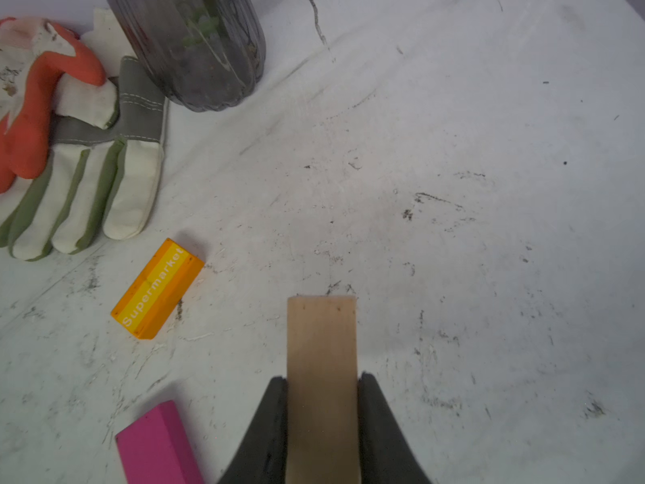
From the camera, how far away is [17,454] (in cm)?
17.0

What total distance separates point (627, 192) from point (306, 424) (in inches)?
10.28

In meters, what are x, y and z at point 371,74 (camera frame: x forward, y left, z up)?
(0.241, -0.044, 0.141)

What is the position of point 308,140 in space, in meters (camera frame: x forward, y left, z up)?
(0.224, 0.012, 0.080)

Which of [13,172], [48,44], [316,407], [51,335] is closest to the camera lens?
[316,407]

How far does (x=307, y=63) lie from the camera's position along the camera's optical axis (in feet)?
0.82

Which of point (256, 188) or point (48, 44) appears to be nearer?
point (256, 188)

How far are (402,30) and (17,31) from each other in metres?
0.38

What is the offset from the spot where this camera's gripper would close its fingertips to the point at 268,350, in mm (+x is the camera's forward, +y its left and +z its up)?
(81, 33, -17)

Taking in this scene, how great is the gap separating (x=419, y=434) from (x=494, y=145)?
19.7 centimetres

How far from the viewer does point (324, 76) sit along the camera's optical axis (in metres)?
0.24

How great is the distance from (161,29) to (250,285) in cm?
17.7

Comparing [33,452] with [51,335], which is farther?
[51,335]

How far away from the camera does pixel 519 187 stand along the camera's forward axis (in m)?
0.20

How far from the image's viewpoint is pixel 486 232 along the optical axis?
0.19 m

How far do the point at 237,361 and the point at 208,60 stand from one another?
0.21 m

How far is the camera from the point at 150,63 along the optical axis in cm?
20.3

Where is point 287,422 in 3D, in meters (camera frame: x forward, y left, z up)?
(0.074, 0.010, -0.045)

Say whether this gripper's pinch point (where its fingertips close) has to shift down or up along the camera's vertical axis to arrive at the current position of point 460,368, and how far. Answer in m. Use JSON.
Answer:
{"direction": "down", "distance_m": 0.023}

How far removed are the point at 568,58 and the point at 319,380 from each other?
319mm

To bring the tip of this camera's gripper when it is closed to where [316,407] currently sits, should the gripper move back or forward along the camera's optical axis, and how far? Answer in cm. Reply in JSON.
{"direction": "back", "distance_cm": 1.9}

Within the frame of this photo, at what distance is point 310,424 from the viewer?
0.07 meters

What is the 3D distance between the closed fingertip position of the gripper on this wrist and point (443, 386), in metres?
0.11

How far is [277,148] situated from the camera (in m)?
0.22

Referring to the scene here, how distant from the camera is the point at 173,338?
18.4 centimetres

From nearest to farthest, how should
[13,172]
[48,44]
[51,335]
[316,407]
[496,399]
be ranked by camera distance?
[316,407] → [496,399] → [51,335] → [13,172] → [48,44]
